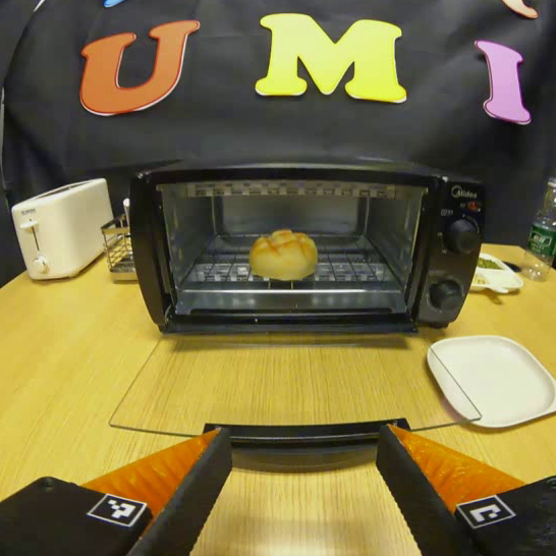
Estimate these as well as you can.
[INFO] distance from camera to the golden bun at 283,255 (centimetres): 32.0
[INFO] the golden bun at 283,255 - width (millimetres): 68
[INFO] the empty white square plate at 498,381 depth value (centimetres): 26.7
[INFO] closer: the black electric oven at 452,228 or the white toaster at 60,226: black electric oven
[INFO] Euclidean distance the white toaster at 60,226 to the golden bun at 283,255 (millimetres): 365
